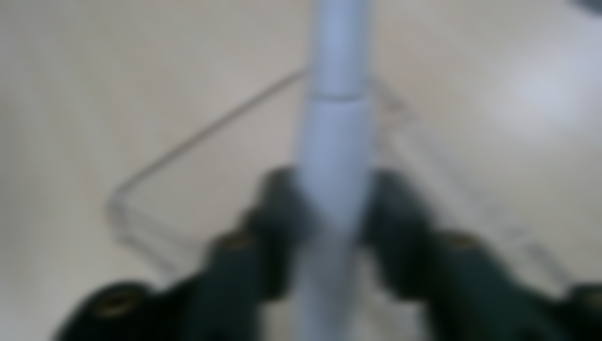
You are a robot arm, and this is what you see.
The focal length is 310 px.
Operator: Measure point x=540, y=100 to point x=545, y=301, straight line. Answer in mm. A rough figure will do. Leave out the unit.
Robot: 213
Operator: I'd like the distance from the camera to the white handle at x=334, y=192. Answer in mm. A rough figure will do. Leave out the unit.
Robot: 83
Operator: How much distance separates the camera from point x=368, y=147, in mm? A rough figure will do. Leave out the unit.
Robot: 83
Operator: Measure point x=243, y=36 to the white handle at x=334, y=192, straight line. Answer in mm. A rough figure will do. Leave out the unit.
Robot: 233
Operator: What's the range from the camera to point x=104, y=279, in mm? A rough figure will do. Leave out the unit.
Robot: 193
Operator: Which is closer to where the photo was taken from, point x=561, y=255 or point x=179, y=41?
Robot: point x=561, y=255
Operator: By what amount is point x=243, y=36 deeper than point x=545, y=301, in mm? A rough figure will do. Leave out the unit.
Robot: 209
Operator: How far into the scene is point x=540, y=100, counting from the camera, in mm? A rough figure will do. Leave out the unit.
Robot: 219
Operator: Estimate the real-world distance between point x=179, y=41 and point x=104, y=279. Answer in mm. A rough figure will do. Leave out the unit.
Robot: 202
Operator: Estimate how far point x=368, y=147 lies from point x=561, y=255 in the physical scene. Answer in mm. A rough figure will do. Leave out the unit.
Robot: 170
